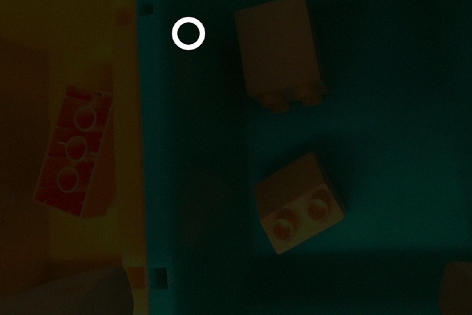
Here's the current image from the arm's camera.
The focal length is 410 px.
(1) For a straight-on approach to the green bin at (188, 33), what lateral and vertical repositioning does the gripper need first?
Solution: 3 cm left / 4 cm up
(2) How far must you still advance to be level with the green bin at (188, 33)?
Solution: Approximately 8 cm
